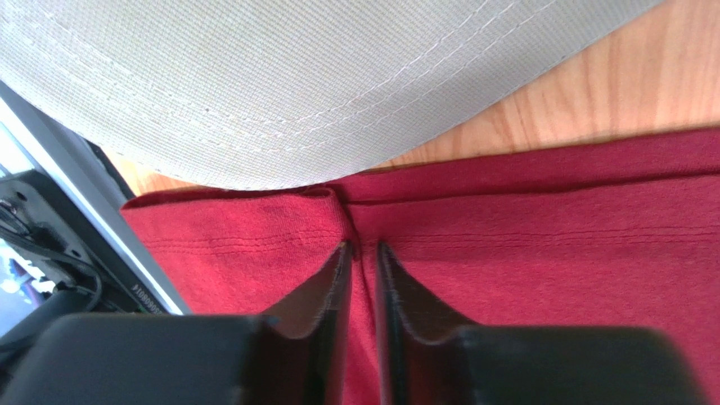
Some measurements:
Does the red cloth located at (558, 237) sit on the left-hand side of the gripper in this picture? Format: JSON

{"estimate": false}

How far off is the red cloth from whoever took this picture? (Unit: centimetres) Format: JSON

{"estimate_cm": 12.2}

